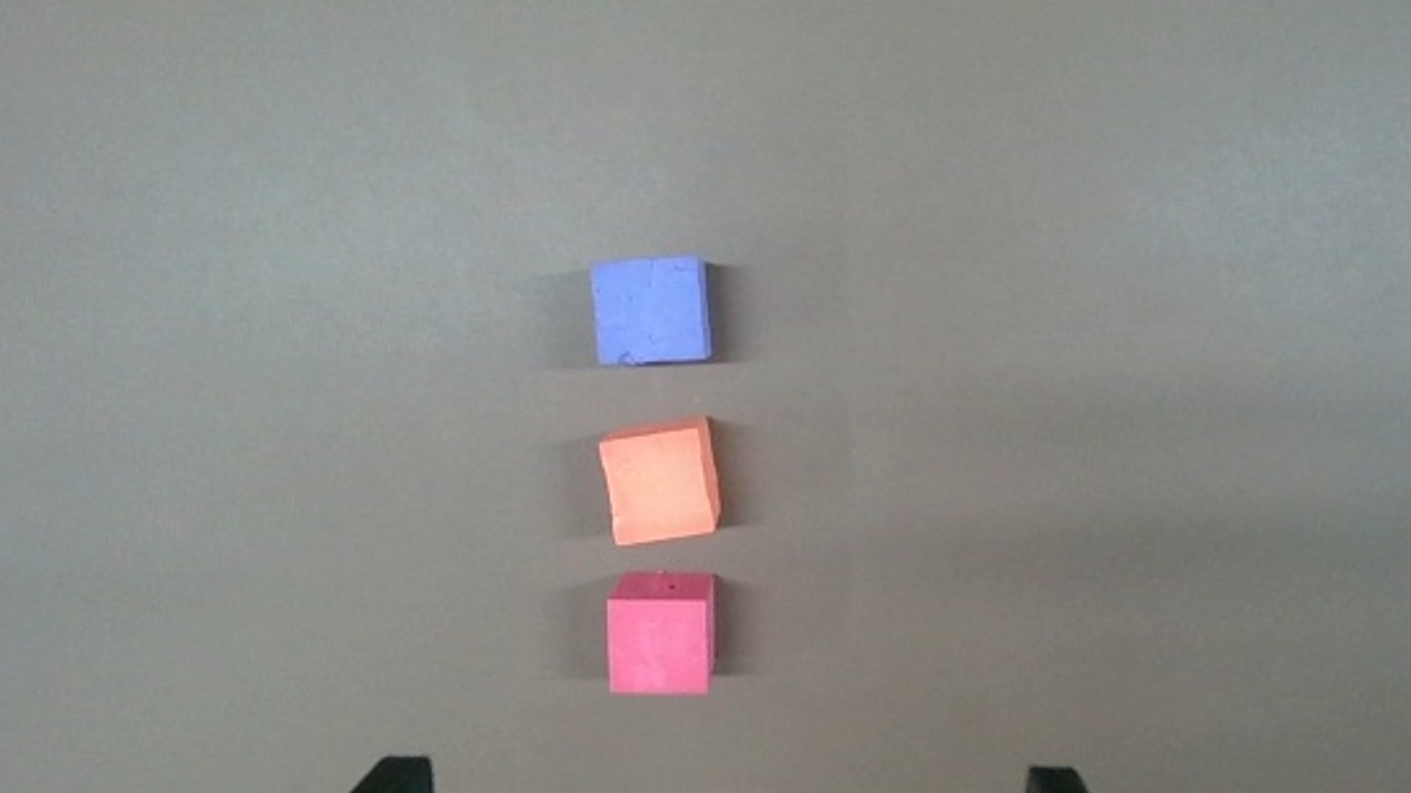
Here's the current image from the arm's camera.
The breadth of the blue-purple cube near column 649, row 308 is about 6.7 cm.
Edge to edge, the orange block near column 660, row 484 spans 6.5 cm.
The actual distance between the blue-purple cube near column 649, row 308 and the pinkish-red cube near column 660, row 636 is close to 19.6 cm.
